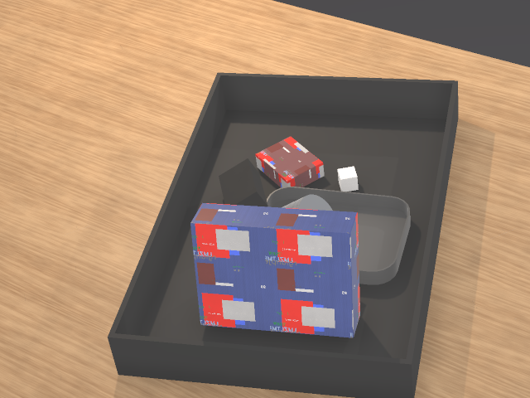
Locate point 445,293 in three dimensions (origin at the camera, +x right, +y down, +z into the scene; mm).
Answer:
(252, 131, 1676)

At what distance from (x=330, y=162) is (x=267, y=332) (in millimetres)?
369

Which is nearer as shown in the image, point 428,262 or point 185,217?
point 428,262

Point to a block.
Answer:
(243, 186)

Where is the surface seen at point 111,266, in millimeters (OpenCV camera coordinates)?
(-229, 101, 1793)

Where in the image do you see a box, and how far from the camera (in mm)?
[277, 269], 1586 mm

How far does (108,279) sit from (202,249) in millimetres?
232

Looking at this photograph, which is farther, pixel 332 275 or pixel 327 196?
pixel 327 196

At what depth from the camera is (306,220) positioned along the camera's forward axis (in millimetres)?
1571

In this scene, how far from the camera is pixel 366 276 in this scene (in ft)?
5.547

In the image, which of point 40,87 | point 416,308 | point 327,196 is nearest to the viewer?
point 416,308

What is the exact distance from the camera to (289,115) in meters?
2.022

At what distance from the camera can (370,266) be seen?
172.3cm

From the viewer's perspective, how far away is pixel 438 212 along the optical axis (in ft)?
5.651

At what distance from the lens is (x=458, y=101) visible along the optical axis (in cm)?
200.4

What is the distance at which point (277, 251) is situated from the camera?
61.97 inches

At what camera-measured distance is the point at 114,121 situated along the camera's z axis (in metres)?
2.070

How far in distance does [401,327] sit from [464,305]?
3.82 inches

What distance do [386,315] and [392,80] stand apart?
45.8 cm
